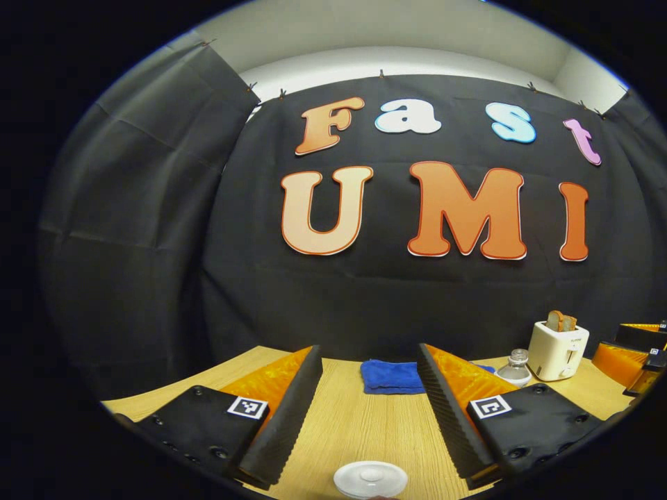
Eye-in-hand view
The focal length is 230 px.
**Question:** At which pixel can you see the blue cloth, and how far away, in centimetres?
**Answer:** <394, 376>, 47.2cm

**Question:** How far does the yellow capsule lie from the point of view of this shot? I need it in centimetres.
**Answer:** not in view

